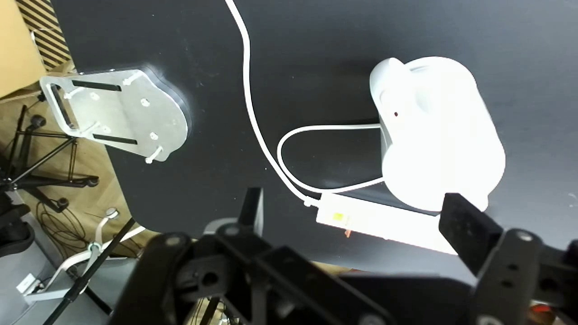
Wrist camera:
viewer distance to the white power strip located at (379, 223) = 65.4 centimeters.
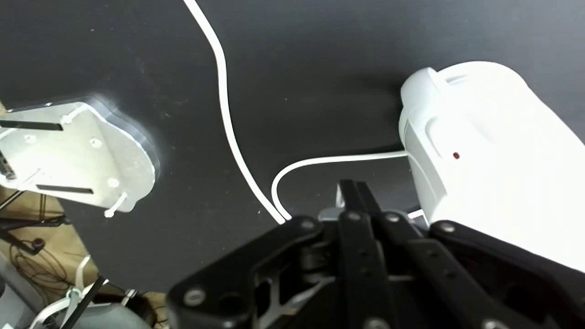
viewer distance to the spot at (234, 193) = 50.3 centimeters.
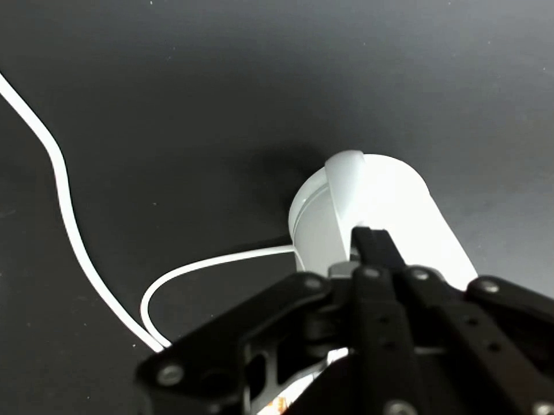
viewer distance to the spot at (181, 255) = 42.6 centimeters.
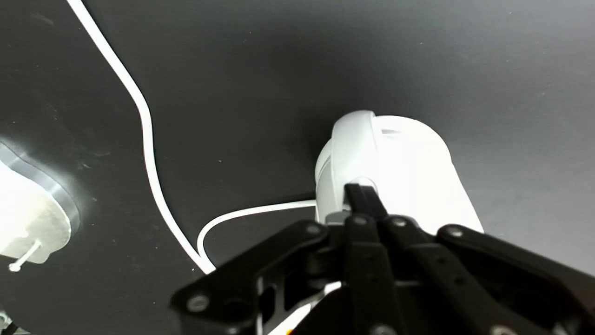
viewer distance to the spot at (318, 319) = 8.4 centimeters.
